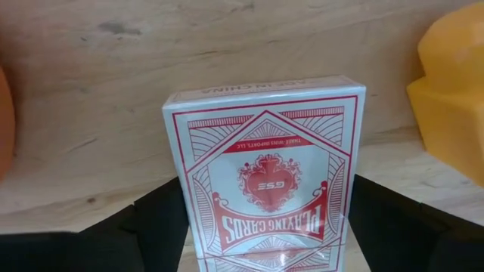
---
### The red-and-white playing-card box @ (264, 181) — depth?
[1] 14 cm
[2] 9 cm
2

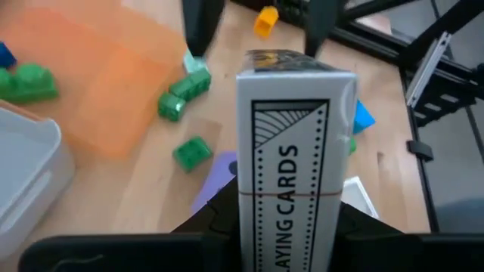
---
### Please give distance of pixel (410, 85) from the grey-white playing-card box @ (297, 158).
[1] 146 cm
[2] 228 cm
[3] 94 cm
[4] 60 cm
4

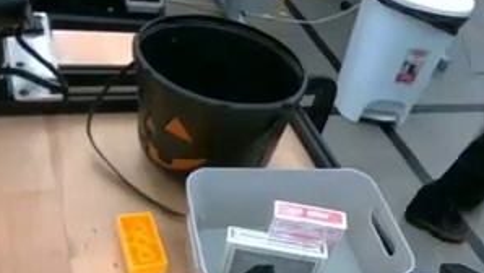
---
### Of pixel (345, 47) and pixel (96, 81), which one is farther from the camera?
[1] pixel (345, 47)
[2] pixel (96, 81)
1

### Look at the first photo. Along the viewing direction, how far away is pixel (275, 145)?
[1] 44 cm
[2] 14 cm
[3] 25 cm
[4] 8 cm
4

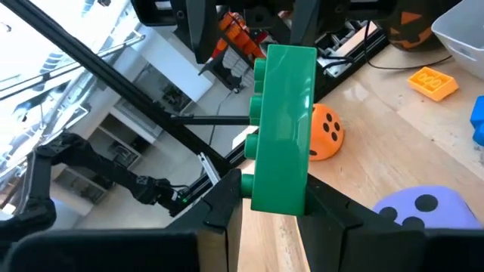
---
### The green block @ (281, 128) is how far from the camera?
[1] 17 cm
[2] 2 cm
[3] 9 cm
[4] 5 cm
3

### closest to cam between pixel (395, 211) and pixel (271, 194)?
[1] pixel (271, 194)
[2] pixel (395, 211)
1

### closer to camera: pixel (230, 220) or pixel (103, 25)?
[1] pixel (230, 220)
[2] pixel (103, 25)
1

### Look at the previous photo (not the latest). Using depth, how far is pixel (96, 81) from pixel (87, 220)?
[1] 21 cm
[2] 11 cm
1

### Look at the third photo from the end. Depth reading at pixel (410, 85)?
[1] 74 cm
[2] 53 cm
2

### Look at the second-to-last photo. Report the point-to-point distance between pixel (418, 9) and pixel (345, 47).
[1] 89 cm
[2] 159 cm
1

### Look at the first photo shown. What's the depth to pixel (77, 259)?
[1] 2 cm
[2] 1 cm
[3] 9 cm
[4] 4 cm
4

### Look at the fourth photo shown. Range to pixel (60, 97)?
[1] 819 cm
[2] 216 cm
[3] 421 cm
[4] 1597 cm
3

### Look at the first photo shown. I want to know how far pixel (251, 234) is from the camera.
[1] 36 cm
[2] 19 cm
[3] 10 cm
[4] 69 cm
3

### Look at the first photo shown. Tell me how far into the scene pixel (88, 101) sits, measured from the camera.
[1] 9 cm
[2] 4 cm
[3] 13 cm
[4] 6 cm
1

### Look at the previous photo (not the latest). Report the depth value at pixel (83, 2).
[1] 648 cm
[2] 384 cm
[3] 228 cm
3

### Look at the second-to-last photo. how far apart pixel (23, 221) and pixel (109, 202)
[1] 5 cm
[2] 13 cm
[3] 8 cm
3

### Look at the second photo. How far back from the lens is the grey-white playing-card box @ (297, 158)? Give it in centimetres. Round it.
5 cm

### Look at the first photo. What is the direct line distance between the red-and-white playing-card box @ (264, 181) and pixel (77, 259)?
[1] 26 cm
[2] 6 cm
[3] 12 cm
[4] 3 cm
2

